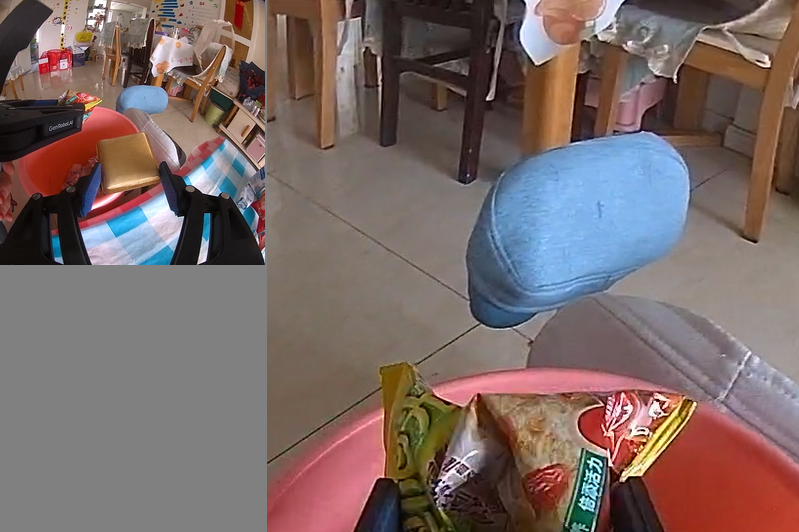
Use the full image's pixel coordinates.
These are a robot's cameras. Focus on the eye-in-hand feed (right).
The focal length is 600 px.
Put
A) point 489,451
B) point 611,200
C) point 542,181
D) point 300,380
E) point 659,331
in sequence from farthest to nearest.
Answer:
point 300,380, point 611,200, point 542,181, point 659,331, point 489,451

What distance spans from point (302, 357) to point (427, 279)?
0.29 metres

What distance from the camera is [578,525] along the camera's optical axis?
9.6cm

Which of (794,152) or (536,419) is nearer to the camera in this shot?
(536,419)

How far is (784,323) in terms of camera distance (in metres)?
1.11

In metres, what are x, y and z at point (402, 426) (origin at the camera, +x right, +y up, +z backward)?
(-0.026, -0.032, -0.115)

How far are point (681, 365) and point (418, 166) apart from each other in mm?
1263

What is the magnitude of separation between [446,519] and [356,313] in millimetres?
969

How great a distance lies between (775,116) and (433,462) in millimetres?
1235

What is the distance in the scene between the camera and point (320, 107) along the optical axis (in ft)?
4.91

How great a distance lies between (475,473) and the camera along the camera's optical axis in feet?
0.34

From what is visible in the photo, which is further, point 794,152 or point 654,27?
point 794,152

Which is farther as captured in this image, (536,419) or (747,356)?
(747,356)

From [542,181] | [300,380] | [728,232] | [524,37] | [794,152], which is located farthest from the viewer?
[794,152]

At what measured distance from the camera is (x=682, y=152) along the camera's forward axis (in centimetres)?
170.1

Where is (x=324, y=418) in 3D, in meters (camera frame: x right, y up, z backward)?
(-0.307, -0.218, -0.827)

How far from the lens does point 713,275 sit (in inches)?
47.67

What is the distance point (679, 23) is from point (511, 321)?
979 mm

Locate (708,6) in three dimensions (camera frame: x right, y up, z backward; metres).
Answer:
(0.389, 0.588, -1.220)

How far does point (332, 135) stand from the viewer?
5.043 feet

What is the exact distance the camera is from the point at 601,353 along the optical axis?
32.9 cm

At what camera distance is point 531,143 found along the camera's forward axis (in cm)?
128.6

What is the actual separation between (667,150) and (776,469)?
0.40 m
